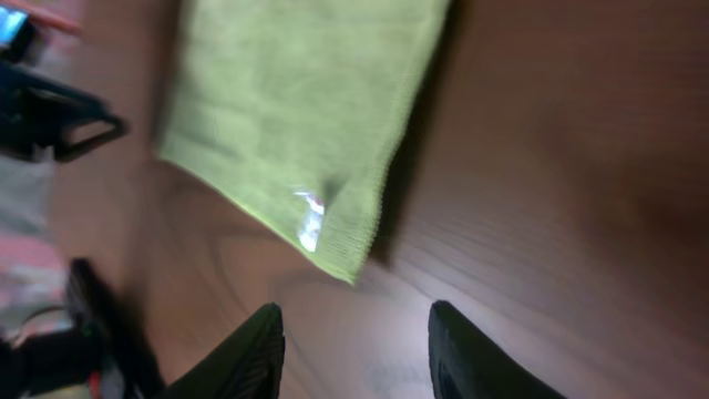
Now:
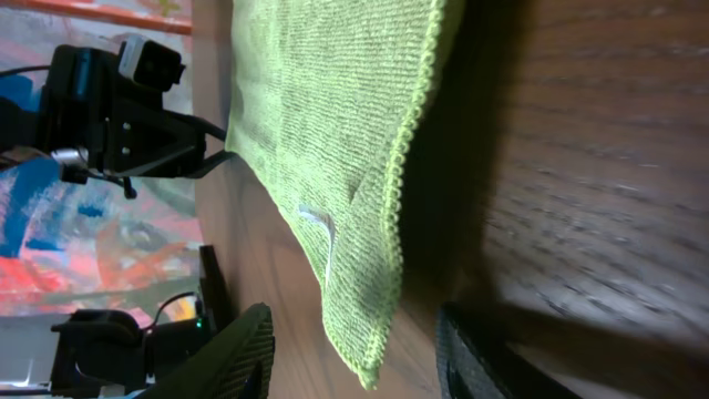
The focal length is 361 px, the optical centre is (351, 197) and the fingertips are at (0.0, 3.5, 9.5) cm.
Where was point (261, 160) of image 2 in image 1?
[219, 168]
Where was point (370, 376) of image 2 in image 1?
[354, 276]
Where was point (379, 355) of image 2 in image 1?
[360, 266]
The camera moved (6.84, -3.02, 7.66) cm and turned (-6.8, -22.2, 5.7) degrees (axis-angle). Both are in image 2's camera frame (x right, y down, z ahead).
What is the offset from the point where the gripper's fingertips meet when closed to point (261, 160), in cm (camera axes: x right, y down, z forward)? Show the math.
In image 1: (219, 168)
Lens distortion: small
Without the rotation = (219, 168) rotated by (6.8, 22.2, -5.7) degrees = (359, 133)
Parallax in x = 359 − 261 = 98 px
Pixels from centre = 359 − 351 = 8 px
Depth = (focal length × move right − pixels from centre × move ahead) / parallax = (361 × 6.84 − 8 × 7.66) / 98 = (2469.24 − 61.28) / 98 = 2407.96 / 98 = 24.6 cm
Right of the camera = (x − centre x) × depth / focal length = (261 − 351) × 24.6 / 361 = -6.1 cm
Down from the camera = (y − centre y) × depth / focal length = (160 − 197) × 24.6 / 361 = -2.5 cm
From the fingertips = (right, down, depth) − fingertips = (-6.1, -2.5, 24.6) − (0.0, 3.5, 9.5) = (-6.1, -6.0, 15.1) cm
Is that point where the fingertips would close? no
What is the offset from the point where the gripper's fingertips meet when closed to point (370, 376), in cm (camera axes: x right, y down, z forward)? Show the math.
In image 1: (354, 276)
Lens distortion: small
Without the rotation = (354, 276) rotated by (6.8, 22.2, -5.7) degrees = (507, 228)
Parallax in y = 228 − 376 = -148 px
Pixels from centre = 228 − 197 = 31 px
Depth = (focal length × move down − pixels from centre × move ahead) / parallax = (361 × (-3.02) − 31 × 7.66) / (-148) = (-1090.22 − 237.46) / (-148) = -1327.68 / (-148) = 9.0 cm
Right of the camera = (x − centre x) × depth / focal length = (370 − 351) × 9.0 / 361 = 0.5 cm
Down from the camera = (y − centre y) × depth / focal length = (376 − 197) × 9.0 / 361 = 4.5 cm
From the fingertips = (right, down, depth) − fingertips = (0.5, 4.5, 9.0) − (0.0, 3.5, 9.5) = (0.5, 1.0, -0.5) cm
Is that point where the fingertips would close? yes
